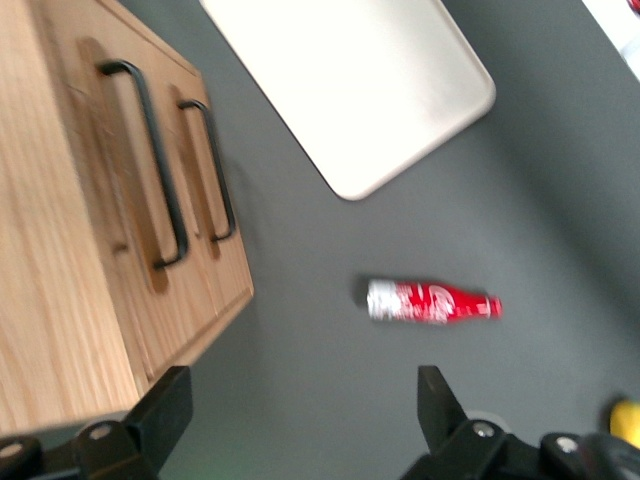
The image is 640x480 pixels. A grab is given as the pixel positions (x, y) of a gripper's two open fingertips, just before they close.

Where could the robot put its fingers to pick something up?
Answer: [[432, 321], [436, 278]]

